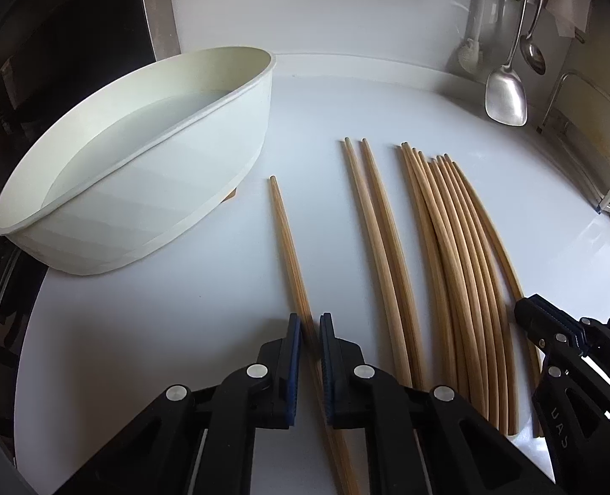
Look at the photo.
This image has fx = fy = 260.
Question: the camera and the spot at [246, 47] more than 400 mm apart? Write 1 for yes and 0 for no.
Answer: 0

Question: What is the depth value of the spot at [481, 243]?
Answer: 153 mm

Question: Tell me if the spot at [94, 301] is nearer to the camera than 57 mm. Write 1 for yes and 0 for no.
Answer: 0

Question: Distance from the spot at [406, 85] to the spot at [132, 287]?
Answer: 444 mm

